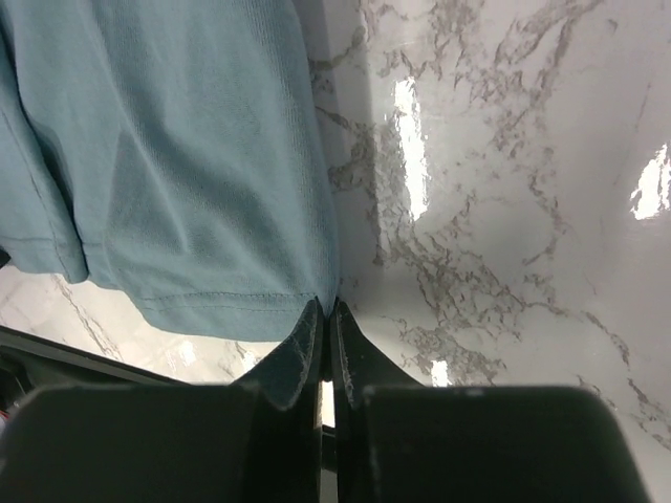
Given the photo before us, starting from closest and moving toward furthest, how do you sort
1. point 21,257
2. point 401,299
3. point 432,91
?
1. point 432,91
2. point 401,299
3. point 21,257

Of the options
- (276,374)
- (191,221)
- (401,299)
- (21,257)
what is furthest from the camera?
(21,257)

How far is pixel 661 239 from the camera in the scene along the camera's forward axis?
9.3 cm

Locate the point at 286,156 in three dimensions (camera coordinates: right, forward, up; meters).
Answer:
(-0.015, 0.128, 0.030)

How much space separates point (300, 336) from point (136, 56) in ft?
0.398

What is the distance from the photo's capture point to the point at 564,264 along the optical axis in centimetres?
10.6

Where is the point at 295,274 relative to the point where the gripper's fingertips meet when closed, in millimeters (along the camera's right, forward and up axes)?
(-12, 0, 13)

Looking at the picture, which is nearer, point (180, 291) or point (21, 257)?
point (180, 291)

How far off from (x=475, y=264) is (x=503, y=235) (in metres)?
0.012

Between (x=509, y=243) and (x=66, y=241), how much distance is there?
0.219m

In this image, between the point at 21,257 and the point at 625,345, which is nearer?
the point at 625,345

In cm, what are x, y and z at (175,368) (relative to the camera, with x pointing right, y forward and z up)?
(-9.1, 23.4, -6.6)

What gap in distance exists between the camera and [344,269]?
0.144 metres

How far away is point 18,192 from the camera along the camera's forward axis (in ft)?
0.746

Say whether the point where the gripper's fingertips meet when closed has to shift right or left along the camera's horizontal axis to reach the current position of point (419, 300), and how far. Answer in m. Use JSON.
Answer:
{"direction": "right", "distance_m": 0.030}

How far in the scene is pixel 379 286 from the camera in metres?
0.139

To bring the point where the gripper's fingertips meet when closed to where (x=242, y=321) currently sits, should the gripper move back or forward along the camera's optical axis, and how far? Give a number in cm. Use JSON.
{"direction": "forward", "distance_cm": 2.5}

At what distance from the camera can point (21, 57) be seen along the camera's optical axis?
0.606 ft

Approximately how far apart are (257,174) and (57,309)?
236 mm

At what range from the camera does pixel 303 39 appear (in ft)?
0.387

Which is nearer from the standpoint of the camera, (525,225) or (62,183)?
(525,225)

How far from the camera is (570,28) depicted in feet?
0.284

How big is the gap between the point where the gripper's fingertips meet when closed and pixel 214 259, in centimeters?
5.2

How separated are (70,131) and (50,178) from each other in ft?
0.108

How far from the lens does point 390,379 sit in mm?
80

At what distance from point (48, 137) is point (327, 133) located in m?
0.162

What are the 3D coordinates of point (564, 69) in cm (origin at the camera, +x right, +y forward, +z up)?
(5.1, 9.0, 4.1)
